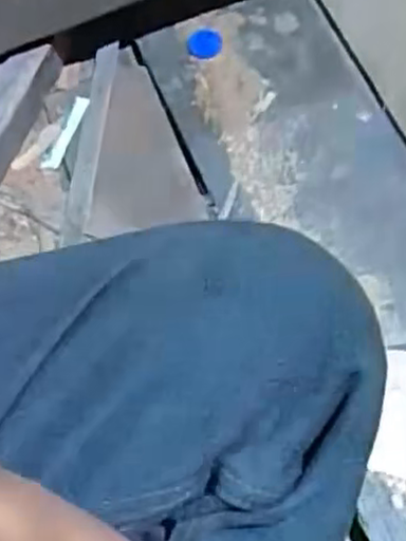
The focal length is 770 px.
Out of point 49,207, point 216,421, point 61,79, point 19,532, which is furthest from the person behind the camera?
point 61,79

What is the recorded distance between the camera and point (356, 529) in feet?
1.926

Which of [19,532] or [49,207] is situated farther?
[49,207]

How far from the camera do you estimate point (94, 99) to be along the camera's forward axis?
0.725 m

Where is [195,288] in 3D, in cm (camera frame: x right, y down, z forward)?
(-0.4, 0.9, 35.7)

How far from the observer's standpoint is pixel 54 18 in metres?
0.678

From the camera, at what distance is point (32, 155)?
72.2 centimetres

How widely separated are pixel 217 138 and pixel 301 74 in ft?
0.331

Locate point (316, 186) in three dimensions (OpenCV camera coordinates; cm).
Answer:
(10.3, -7.7, 70.4)

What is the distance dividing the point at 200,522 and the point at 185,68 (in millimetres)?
507

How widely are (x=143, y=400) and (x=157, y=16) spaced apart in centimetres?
50.1

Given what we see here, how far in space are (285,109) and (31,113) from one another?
25.1 cm

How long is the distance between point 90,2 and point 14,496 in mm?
533

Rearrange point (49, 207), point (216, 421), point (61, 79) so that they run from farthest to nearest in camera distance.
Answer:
point (61, 79) → point (49, 207) → point (216, 421)

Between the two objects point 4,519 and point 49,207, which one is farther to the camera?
point 49,207

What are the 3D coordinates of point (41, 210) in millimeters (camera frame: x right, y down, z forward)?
(-146, -54, 686)

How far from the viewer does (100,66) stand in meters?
0.774

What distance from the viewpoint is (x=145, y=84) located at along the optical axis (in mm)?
768

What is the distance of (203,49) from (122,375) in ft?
1.605

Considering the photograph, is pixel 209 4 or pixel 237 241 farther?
pixel 209 4

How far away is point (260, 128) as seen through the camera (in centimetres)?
72.6

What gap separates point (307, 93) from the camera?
28.45 inches

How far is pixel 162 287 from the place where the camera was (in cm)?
36.4
